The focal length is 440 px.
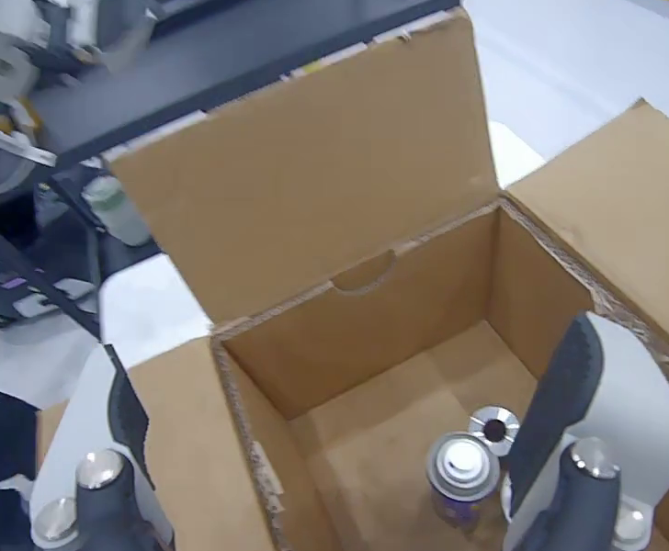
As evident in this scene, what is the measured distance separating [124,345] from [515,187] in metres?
0.46

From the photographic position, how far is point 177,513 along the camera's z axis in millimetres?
229

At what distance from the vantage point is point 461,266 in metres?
0.36

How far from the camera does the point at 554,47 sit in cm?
195.0

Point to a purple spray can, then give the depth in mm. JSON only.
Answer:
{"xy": [463, 485], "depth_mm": 256}

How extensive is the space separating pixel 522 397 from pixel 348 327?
170mm

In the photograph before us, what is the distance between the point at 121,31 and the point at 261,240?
0.476ft

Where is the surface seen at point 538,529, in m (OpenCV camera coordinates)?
(0.033, 0.042, 0.068)

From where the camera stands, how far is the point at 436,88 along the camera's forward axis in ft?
0.93

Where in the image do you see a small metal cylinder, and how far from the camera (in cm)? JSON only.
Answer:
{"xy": [493, 425], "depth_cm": 32.7}

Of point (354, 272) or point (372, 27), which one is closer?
point (354, 272)

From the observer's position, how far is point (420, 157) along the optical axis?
0.30 metres

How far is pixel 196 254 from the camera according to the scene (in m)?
0.28

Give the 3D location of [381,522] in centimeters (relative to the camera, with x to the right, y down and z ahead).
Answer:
(3.5, 20.2, 34.4)

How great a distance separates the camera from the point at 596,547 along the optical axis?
63 millimetres

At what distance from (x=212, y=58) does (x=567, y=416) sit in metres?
0.76

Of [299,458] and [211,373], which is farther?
[299,458]

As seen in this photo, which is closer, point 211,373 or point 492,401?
point 211,373

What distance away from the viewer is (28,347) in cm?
144.1
